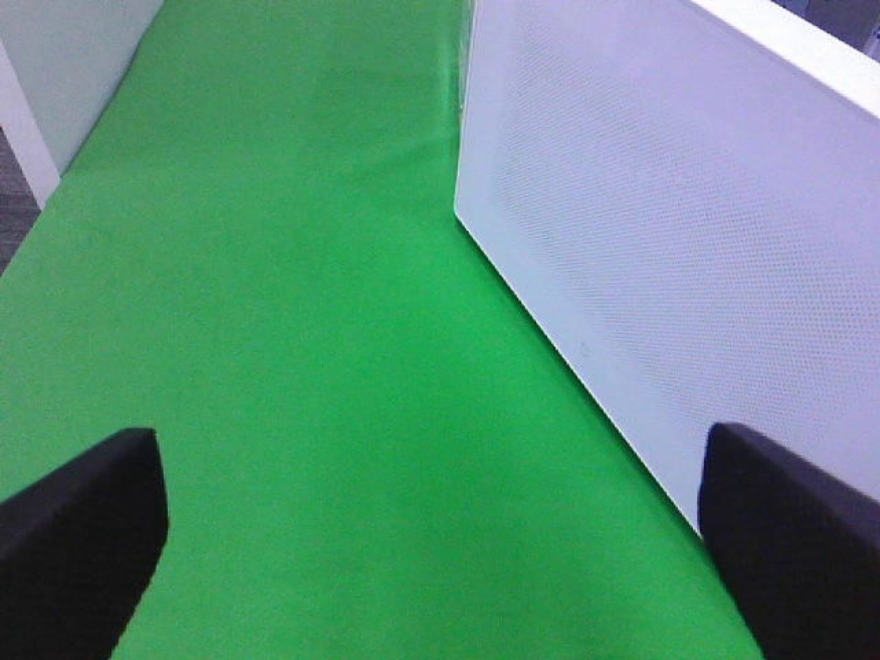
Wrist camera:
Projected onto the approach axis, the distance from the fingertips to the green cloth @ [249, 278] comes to 37cm.
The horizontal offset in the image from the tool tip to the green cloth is 13cm to the left.
